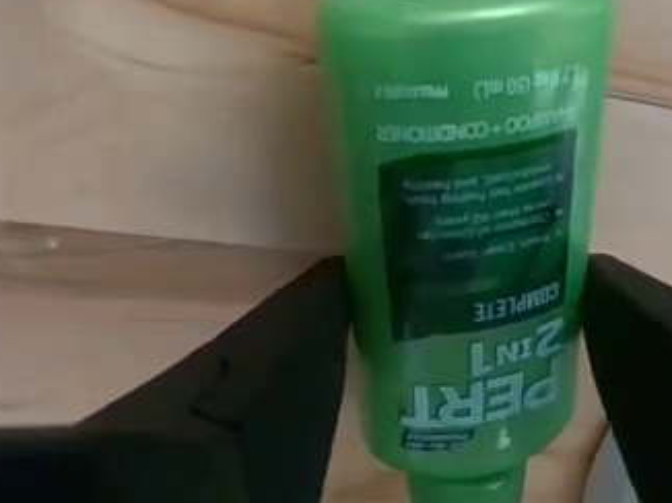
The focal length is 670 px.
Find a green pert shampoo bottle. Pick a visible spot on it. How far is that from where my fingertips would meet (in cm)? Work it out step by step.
Where the fingertips would meet: pixel (475, 278), depth: about 10.9 cm
Green pert shampoo bottle: pixel (464, 44), depth: about 7.7 cm
Forward = object depth - fingertip depth = 7.7 - 10.9 = -3.2 cm
Right of the fingertips: about -0.4 cm
Down from the fingertips: about -3.2 cm
Distance = sqrt(forward^2 + right^2 + down^2) = sqrt((-3.2)^2 + (-0.4)^2 + (-3.2)^2) = 4.5 cm
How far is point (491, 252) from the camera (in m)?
0.09
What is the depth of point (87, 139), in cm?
10.2
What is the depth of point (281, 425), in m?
0.07
